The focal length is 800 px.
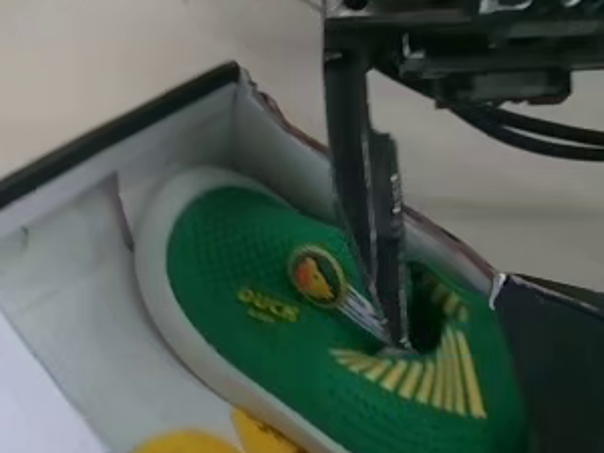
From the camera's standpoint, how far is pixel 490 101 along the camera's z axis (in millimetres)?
224

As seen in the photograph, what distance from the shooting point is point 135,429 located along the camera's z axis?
0.844ft

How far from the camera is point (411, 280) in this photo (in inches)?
10.22

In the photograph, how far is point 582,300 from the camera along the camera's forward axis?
9.0 centimetres

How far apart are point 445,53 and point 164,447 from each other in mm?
147

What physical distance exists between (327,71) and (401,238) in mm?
53

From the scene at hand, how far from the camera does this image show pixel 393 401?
24.5cm

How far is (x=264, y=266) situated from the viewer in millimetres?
270

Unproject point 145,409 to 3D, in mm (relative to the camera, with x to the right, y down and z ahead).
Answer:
(-52, 62, 263)

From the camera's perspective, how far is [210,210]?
0.281 m

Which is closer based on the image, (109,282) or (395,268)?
(395,268)

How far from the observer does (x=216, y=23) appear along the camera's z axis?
0.411 metres

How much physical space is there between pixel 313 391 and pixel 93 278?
98mm

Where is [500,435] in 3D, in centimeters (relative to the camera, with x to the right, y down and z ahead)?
(5.5, 6.0, 23.6)

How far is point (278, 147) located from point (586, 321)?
0.681 ft

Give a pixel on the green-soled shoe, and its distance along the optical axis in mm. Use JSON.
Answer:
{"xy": [345, 335], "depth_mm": 264}
